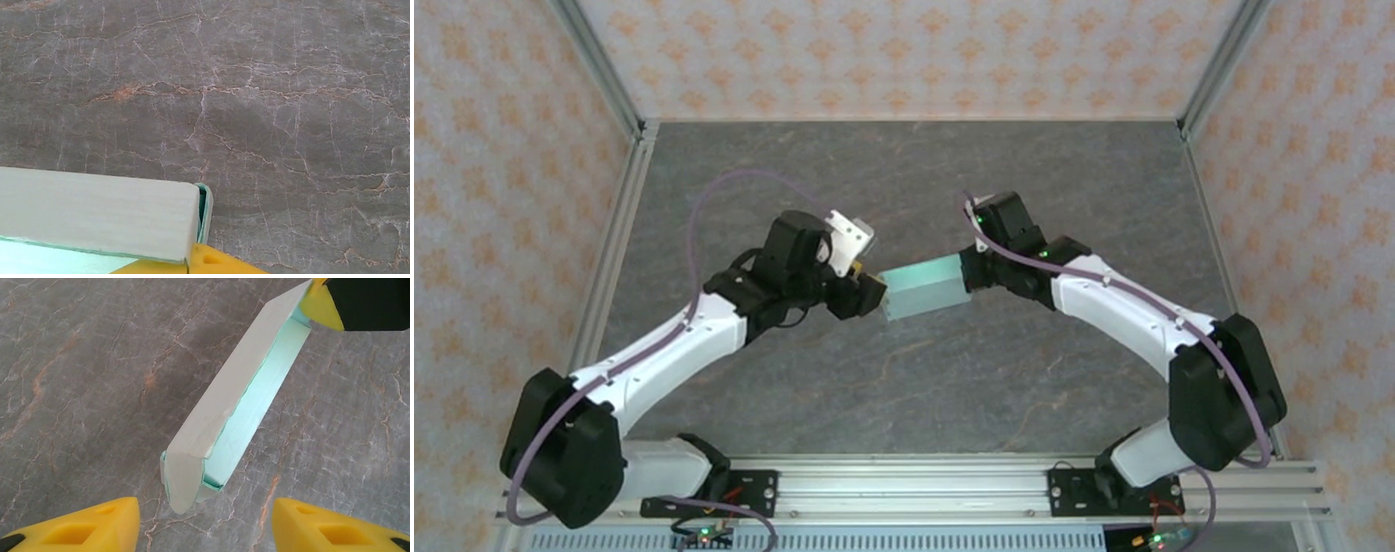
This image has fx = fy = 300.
Operator: Need the left-right offset of the box seen at 65,210 wrt the fingertips. Use inches.
Robot: 1.5 inches left.
Operator: If I want the jaws centered on the box seen at 65,210 vertically in the wrist view, how far up or down do I go? Use inches.
Robot: 0.6 inches up.
Operator: Depth of the box seen at 65,210 from the viewer? Use inches.
Robot: 3.5 inches.
